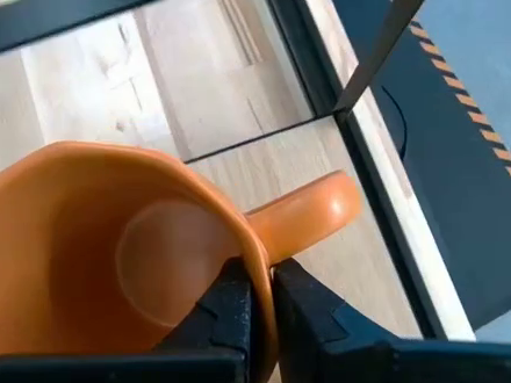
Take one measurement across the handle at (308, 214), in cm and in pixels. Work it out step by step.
Actual size ≈ 1.6 cm
Opposite edges: (295, 189), (321, 240)
Size in the image = √((321 − 295)² + (240 − 189)²) = 57 px
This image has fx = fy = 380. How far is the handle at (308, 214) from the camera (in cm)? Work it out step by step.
Depth = focal length × actual size ÷ size in the image = 380 × 1.6 ÷ 57 = 10.7 cm
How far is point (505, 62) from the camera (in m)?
1.128
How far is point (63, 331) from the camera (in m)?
0.123
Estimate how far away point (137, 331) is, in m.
0.137
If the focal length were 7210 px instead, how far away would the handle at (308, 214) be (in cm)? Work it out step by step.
Depth = focal length × actual size ÷ size in the image = 7210 × 1.6 ÷ 57 = 202.4 cm
